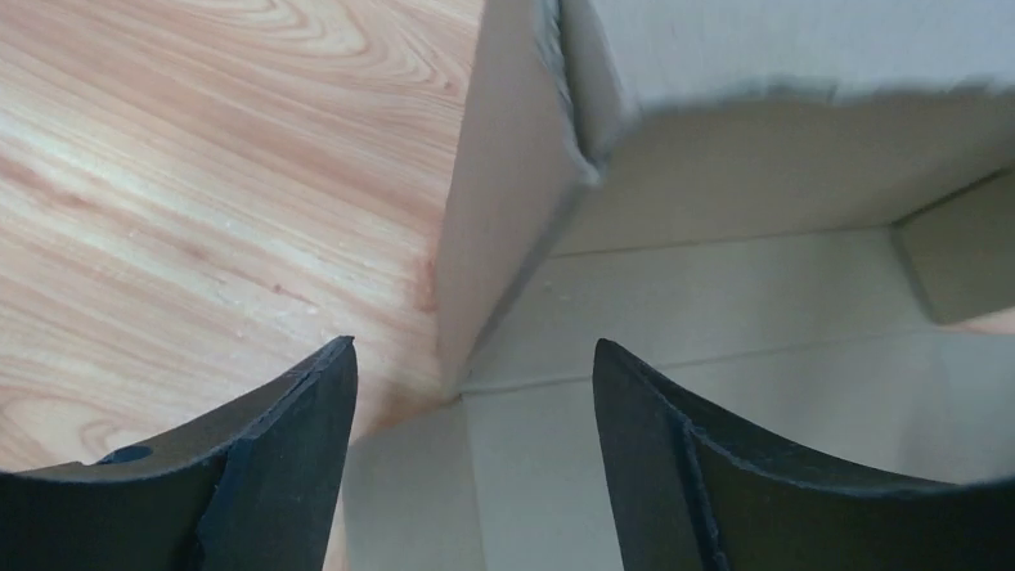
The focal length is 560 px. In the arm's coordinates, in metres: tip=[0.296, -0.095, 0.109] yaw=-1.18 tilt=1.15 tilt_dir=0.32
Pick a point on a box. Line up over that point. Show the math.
Box: at (789, 292)
Going straight down, the gripper lands at: (439, 378)
Offset right in the picture: about 0.179 m
Offset up in the picture: about 0.048 m
Picture right, in the arm's axes = (cos(yaw), sin(yaw)) = (cos(-1.18), sin(-1.18)) = (0.381, -0.925)
Picture up, in the arm's axes = (-sin(yaw), cos(yaw)) = (0.925, 0.381)
Move = offset right * picture right + offset up * picture up = 0.179 * (0.381, -0.925) + 0.048 * (0.925, 0.381) = (0.113, -0.147) m
New position = tip + move = (0.296, -0.095) + (0.113, -0.147) = (0.409, -0.242) m
Length of the move = sqrt(0.113^2 + (-0.147)^2) = 0.185 m
Lined up before the move (within 0.02 m)? 0.185 >= 0.02, so no
